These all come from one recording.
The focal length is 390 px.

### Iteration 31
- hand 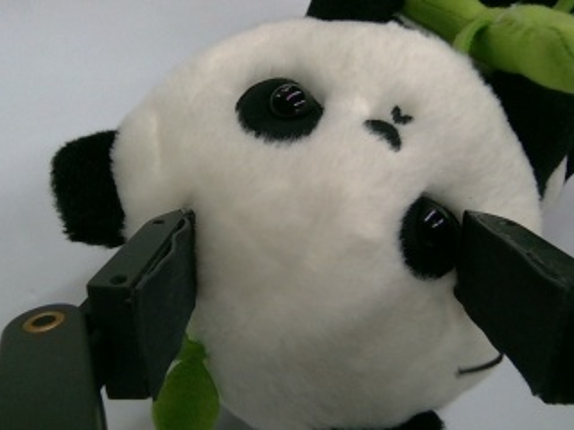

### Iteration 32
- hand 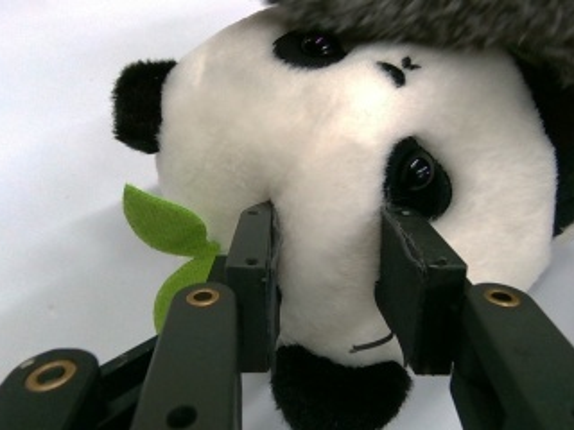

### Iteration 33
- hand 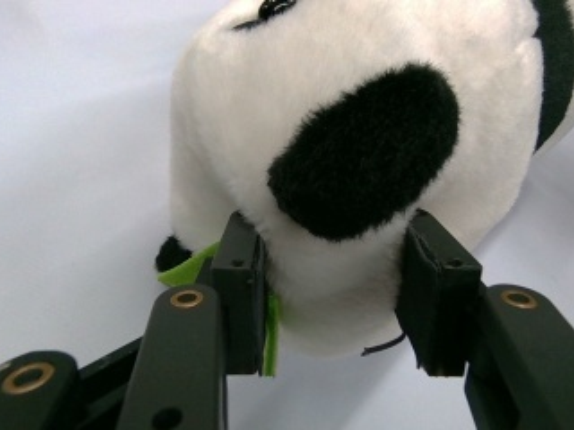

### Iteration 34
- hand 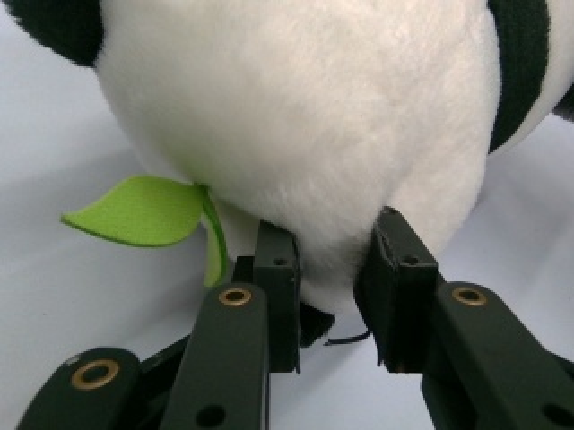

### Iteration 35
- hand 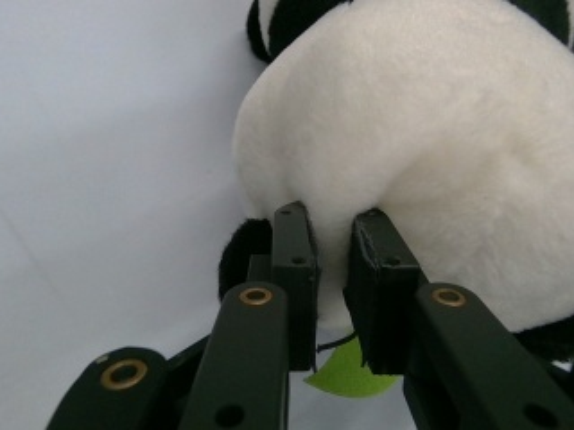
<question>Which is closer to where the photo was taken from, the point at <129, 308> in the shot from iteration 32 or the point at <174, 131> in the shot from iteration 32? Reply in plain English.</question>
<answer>The point at <174, 131> in the shot from iteration 32 is closer to the camera.</answer>
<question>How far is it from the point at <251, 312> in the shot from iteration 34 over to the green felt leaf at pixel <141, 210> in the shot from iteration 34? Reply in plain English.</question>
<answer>approx 3.4cm</answer>
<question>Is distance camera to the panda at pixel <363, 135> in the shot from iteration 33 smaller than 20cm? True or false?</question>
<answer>True</answer>
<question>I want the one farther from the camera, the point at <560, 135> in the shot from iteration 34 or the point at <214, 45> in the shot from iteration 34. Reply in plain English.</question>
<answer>The point at <560, 135> in the shot from iteration 34, I'd say.</answer>
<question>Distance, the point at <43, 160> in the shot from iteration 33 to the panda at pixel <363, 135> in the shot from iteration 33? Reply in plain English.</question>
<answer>roughly 15.1cm</answer>
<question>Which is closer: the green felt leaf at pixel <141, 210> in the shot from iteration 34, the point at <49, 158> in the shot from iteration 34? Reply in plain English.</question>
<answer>Should be the green felt leaf at pixel <141, 210> in the shot from iteration 34.</answer>
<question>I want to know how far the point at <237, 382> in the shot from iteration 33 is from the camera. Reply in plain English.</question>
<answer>Approximately 15.1cm.</answer>
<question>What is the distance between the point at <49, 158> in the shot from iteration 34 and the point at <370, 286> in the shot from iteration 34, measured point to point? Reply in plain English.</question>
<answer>Estimated: 12.6cm.</answer>
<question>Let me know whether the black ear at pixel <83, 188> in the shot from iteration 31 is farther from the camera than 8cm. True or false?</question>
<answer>True</answer>
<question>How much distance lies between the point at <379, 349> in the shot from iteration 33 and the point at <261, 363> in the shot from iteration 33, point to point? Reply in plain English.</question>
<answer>The distance is about 10.9cm.</answer>
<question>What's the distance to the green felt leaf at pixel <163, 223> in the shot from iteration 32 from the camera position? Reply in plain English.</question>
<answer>I'd estimate 10.5cm.</answer>
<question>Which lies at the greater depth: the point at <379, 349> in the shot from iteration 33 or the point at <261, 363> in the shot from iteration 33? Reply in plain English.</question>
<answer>I think the point at <379, 349> in the shot from iteration 33.</answer>
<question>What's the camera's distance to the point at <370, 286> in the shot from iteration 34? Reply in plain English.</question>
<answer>Approximately 8.7cm.</answer>
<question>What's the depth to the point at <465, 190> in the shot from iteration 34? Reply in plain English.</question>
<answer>The camera is 10.5cm from the point at <465, 190> in the shot from iteration 34.</answer>
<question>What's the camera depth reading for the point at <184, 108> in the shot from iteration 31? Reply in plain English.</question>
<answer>Its depth is about 11.2cm.</answer>
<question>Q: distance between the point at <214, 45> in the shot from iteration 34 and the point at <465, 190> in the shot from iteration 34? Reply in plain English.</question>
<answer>7.4cm or so.</answer>
